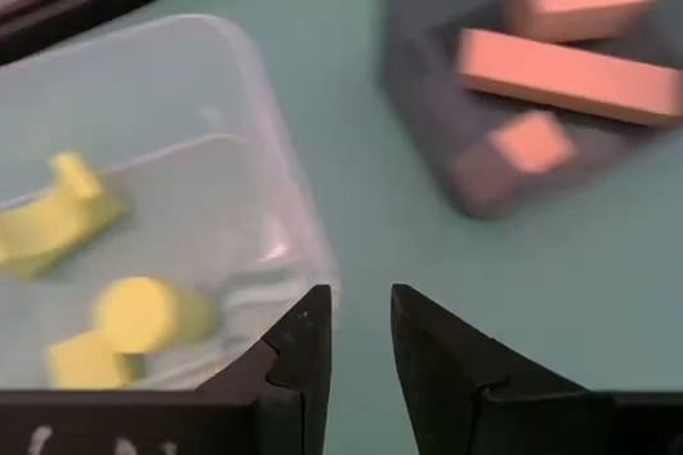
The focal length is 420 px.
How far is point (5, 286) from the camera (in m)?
0.225
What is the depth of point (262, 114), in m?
0.251
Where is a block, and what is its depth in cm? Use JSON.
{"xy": [512, 66], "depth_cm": 23.2}
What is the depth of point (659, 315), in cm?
22.7
